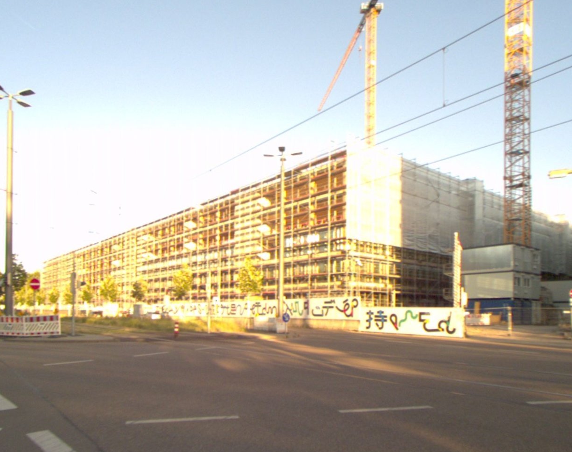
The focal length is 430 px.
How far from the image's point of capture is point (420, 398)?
7.84m

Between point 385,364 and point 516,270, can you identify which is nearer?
point 385,364

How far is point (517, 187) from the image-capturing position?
60.5 meters

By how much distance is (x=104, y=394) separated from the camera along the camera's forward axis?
7.06 m

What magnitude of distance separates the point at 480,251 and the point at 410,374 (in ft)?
142

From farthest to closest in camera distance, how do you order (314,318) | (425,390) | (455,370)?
(314,318)
(455,370)
(425,390)

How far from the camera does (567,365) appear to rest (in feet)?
46.2

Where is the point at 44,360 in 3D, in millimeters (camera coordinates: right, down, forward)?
(-7211, 3916, 11395)

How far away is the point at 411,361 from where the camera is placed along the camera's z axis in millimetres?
13541

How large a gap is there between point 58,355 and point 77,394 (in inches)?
272

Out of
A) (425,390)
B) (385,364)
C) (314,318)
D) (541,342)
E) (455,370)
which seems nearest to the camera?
(425,390)

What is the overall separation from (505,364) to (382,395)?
7.62 metres

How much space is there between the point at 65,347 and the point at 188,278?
25.0 m

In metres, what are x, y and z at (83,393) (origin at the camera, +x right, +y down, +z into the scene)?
(-3.79, 3.07, 7.13)

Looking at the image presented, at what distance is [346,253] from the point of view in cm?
5059

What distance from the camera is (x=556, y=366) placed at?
44.5 feet

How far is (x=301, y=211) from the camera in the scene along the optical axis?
62.4 metres

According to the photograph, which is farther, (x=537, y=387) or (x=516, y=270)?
(x=516, y=270)

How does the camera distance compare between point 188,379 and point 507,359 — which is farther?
point 507,359

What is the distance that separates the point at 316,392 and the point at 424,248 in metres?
56.4

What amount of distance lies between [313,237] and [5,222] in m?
38.8

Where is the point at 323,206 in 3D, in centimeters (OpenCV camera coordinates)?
(411, -206, 5428)

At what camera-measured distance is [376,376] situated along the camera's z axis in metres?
10.2
